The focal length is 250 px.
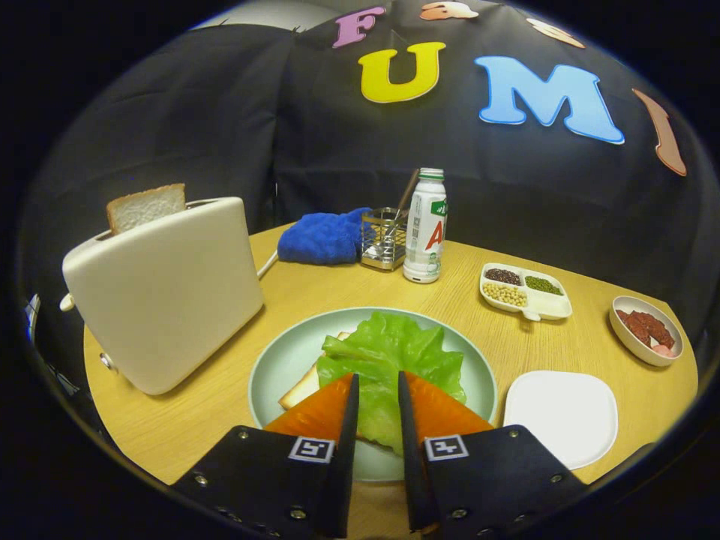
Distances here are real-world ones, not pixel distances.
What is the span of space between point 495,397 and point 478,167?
21.94 inches

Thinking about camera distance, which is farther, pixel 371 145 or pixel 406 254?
pixel 371 145

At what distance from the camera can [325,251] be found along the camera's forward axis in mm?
453

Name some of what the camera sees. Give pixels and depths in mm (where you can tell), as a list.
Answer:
- cream toaster (169,289)
- pale green plate (276,359): 208 mm
- round wooden table (210,409): 166 mm
- leafy greens (389,349): 197 mm
- white bottle (425,225): 354 mm
- blue cloth (322,237): 474 mm

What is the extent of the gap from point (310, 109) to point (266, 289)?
2.740 feet

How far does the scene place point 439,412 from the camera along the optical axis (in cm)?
8.8

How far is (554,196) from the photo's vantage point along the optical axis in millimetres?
399

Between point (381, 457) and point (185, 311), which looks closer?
point (381, 457)

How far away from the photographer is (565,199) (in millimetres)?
384

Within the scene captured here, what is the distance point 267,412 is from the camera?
155 millimetres

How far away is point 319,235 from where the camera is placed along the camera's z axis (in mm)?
479

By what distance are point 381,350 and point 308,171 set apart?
0.860 m

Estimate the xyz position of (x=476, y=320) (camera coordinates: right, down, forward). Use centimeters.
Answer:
(15.6, 7.8, 29.8)

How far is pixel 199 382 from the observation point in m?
0.196

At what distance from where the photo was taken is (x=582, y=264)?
0.402m

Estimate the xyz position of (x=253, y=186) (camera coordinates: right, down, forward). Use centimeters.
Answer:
(-48.1, -42.7, 96.4)

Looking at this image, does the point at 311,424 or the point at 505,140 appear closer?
the point at 311,424

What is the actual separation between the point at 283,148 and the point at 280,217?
0.358m
